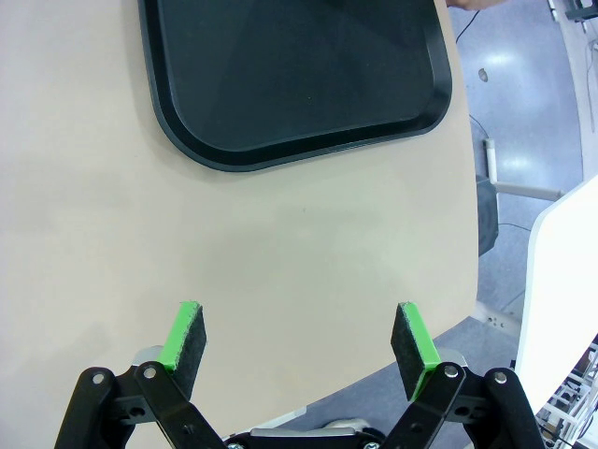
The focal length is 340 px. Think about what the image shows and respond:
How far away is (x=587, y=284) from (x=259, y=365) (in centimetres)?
84.6

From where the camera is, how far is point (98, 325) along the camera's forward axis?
0.704 feet

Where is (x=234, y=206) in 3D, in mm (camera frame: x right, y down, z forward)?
(-48, -19, 242)

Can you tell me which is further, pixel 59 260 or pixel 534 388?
pixel 534 388

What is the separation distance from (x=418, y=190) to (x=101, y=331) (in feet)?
0.983

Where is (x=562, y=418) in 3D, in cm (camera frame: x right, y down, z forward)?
(211.8, 150.1, 181.1)

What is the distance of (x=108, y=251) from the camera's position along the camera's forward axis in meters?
0.210

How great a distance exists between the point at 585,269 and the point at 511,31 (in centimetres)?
164.7

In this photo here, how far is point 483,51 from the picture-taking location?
138.2 cm

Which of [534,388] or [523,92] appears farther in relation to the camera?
[523,92]

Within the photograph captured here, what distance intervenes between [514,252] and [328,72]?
76.68 inches

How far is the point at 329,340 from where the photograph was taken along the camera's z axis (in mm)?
300

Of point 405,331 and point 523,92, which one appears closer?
point 405,331

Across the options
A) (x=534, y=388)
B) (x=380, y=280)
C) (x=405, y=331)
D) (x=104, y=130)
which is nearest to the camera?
(x=405, y=331)

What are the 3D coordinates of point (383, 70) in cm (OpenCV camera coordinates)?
(7.3, -14.1, 26.5)

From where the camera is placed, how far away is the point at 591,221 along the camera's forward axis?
57.0 cm

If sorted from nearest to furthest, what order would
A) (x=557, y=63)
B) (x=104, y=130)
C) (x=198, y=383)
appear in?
(x=104, y=130), (x=198, y=383), (x=557, y=63)

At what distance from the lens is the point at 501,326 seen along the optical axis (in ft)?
2.078

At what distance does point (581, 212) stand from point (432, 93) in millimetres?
534

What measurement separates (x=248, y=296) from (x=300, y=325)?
0.056 metres

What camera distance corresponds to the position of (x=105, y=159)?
0.652ft

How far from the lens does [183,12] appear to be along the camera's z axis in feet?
0.638

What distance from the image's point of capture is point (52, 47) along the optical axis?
0.538 feet
